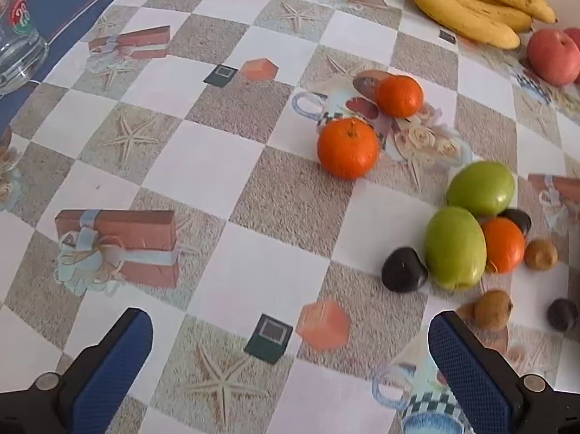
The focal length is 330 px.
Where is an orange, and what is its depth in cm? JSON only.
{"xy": [349, 146], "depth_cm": 19.6}
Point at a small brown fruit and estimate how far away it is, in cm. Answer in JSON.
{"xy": [542, 253], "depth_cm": 18.6}
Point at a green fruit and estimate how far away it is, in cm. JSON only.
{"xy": [455, 246], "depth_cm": 17.0}
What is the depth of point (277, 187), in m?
0.216
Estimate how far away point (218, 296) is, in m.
0.185
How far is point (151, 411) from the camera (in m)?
0.155
